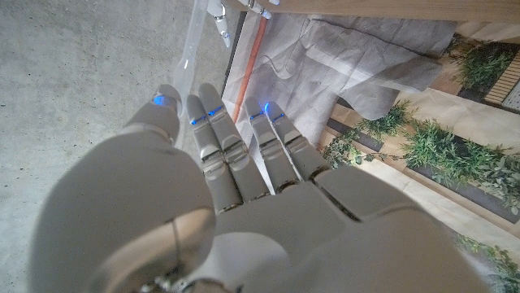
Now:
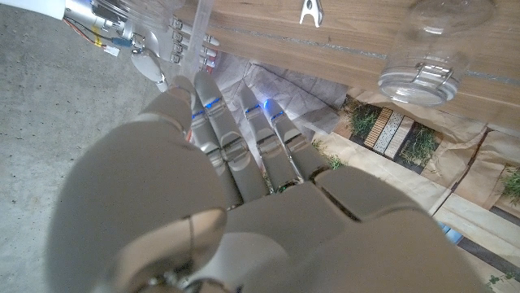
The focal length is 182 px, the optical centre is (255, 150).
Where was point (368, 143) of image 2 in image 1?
[493, 98]
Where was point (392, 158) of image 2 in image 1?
out of view
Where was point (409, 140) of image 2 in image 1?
out of view
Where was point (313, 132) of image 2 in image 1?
[396, 91]
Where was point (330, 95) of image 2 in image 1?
[424, 40]
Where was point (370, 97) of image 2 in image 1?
[497, 31]
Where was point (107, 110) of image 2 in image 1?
[163, 83]
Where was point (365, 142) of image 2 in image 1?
[486, 98]
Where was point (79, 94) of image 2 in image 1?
[139, 66]
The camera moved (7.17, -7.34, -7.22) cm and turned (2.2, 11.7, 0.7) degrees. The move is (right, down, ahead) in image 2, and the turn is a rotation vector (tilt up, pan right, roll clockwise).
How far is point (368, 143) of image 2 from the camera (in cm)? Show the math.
In image 1: (493, 98)
Lens distortion: small
With the camera's turn undone = (493, 98) rotated by (-2.2, -11.7, -0.7) degrees = (411, 113)
Parallax in x = 411 - 368 = 43 px
Pixels from centre = 411 - 255 = 156 px
Depth = (focal length · move right - pixels from centre · move ahead) / parallax = (182 · 7.17 - 156 · (-7.22)) / 43 = (1304.94 - (-1126.32)) / 43 = 2431.26 / 43 = 56.5 cm
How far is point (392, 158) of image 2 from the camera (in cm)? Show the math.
In image 1: out of view, so can't triangulate
Depth by eye ≈ 54.9 cm
